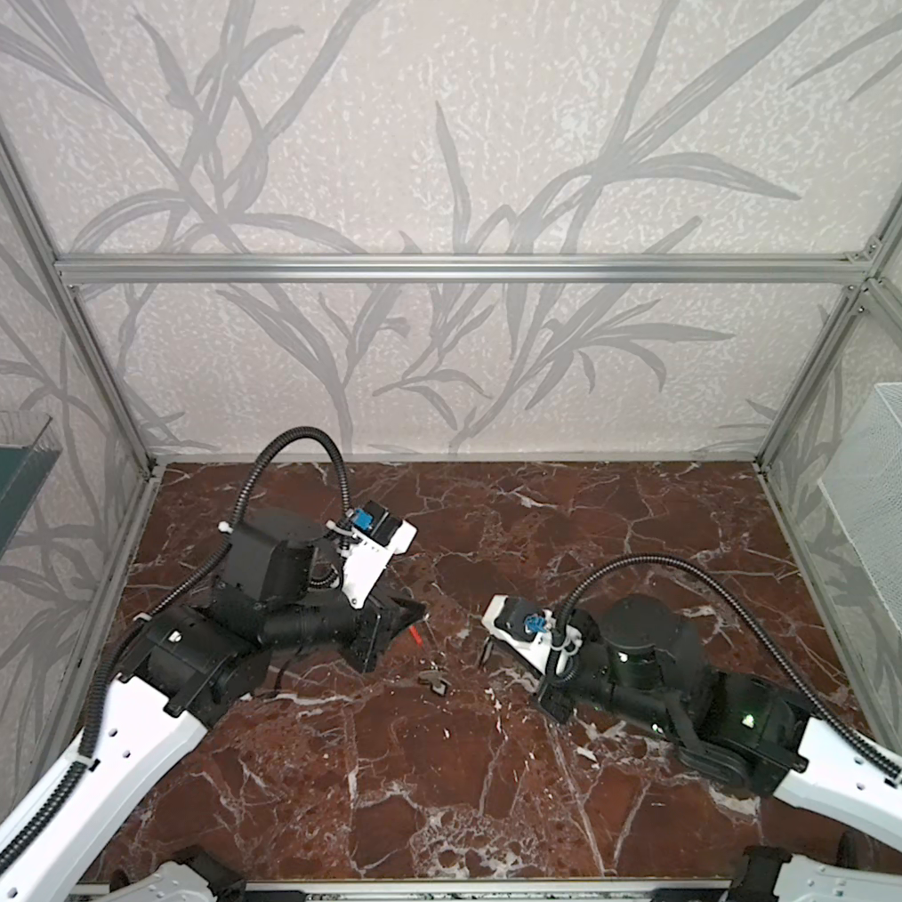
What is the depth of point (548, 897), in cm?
78.5
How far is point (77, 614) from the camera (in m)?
1.062
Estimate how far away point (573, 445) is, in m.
1.275
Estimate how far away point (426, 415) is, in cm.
122.0
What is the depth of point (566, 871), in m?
0.793
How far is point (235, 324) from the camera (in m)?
1.064
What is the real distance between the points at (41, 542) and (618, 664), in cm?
85.9
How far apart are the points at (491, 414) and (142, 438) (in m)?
0.653
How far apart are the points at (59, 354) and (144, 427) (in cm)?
22.1
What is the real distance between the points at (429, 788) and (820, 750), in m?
0.508
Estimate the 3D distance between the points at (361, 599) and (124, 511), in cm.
82.0
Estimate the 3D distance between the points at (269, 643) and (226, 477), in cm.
78.5
